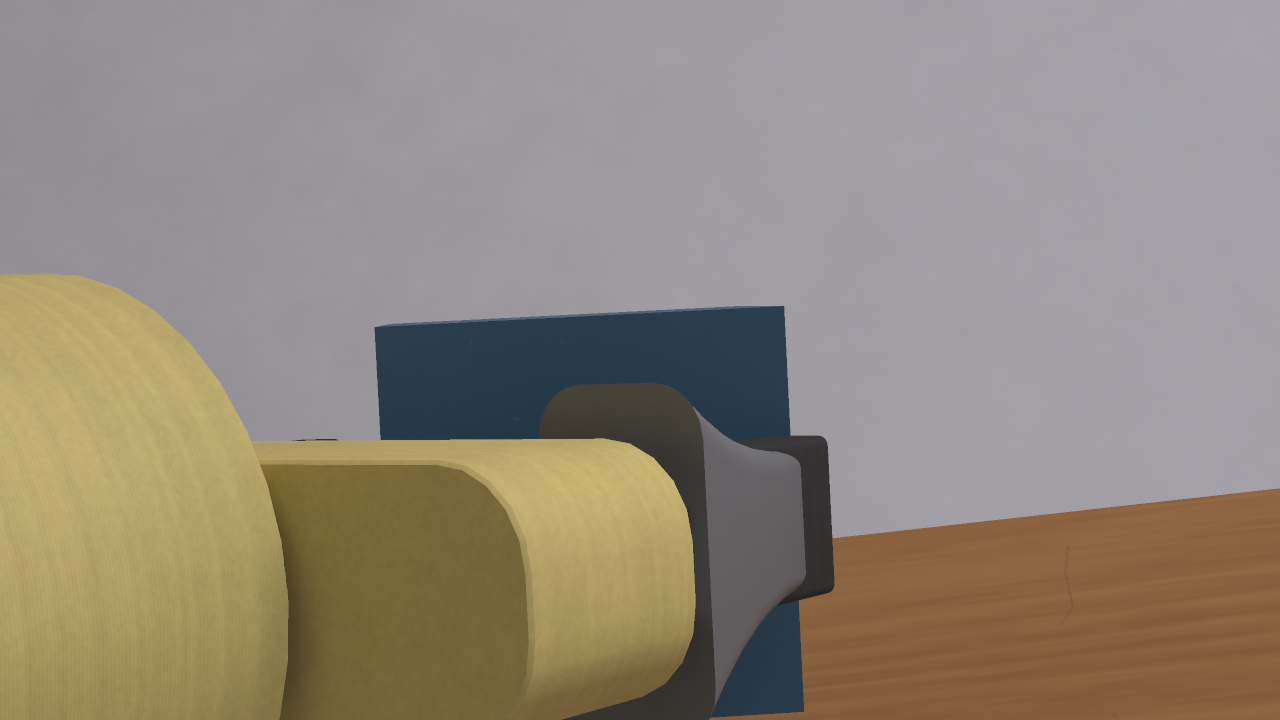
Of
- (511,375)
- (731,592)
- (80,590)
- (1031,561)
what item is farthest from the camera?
(1031,561)

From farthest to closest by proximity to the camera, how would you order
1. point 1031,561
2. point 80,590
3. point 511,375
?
1. point 1031,561
2. point 511,375
3. point 80,590

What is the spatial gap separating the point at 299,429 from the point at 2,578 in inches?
40.08

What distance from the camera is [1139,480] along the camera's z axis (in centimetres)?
121.0

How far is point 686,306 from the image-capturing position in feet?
4.119

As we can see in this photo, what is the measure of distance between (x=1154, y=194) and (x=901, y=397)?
0.190 metres

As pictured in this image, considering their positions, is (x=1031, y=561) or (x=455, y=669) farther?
(x=1031, y=561)

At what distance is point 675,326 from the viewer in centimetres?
31.1

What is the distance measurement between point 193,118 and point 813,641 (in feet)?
2.989

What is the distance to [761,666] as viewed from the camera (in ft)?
1.028

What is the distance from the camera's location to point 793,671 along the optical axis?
0.314 m

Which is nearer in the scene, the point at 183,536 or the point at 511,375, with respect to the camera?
the point at 183,536

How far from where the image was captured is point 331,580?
241mm

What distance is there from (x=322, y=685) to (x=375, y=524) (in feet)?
0.062

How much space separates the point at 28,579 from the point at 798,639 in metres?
0.127

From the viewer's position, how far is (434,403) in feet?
1.015

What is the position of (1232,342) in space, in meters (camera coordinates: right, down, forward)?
(0.315, -0.009, 1.246)

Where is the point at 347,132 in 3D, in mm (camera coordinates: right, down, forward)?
(-163, -127, 1304)

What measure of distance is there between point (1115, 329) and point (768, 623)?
967 mm

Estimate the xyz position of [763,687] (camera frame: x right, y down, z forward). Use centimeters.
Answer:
(1.7, 4.4, 31.3)

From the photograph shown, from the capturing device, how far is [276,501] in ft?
0.804

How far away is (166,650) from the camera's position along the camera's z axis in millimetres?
227
